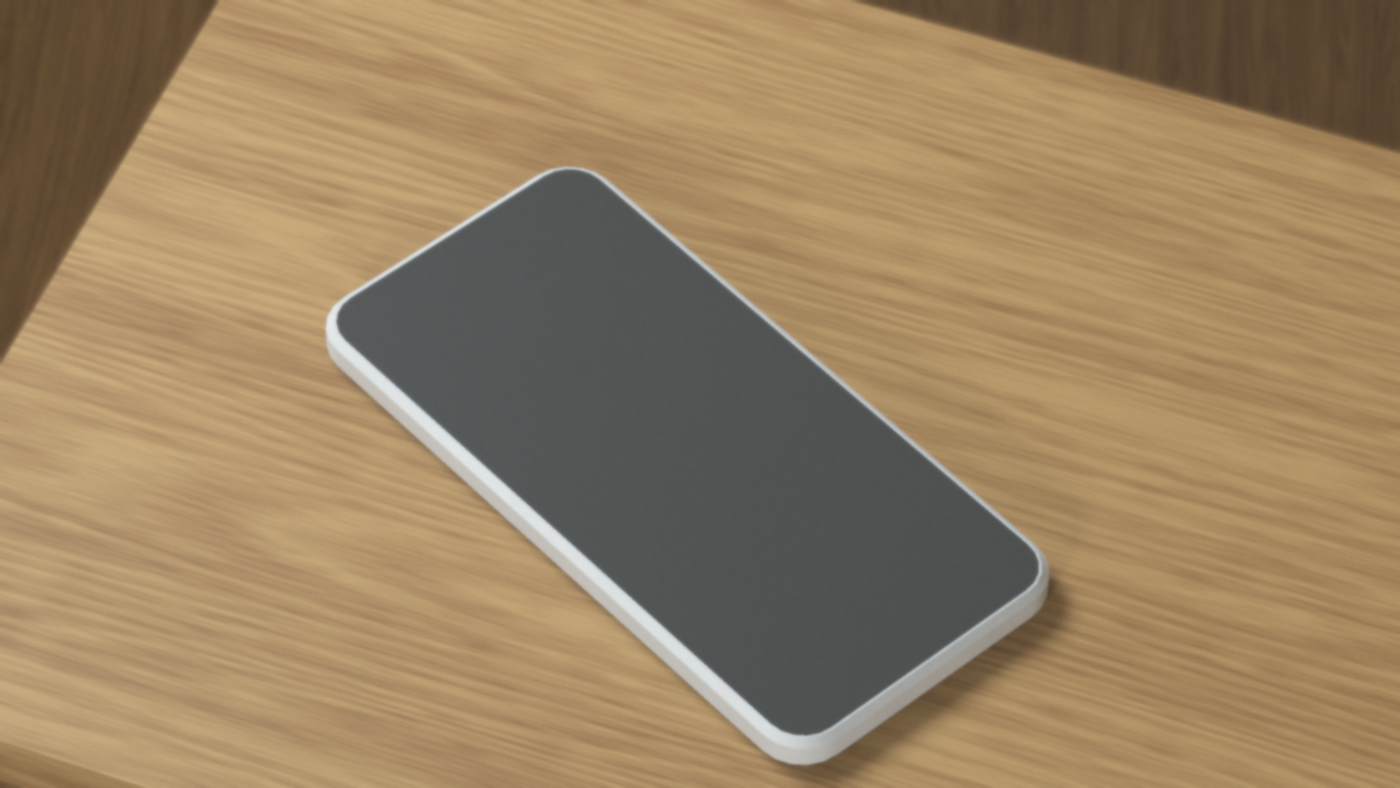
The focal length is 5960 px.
Give the depth of the phone at (688,463) relative to the camera. No need to be exact.
Approx. 120 centimetres
Please report the distance between the lens and point (937,53). No need to be exact.
Approx. 128 centimetres
What's the distance to point (933,682) from the camera position? No need to be exact.
Approx. 117 centimetres
Point (1239,619) is how far from the camera? No need to be exact.
Approx. 118 centimetres
What depth would a depth sensor at the camera report for point (489,588)? No need to be exact.
Approx. 119 centimetres
the depth at point (475,165)? No need to be exact.
Approx. 126 centimetres
From the camera, how far is point (587,133)? No need to be exact.
Approx. 127 centimetres
In this picture, how far from the camera is point (1117,573)? No need to be exact.
Approx. 119 centimetres
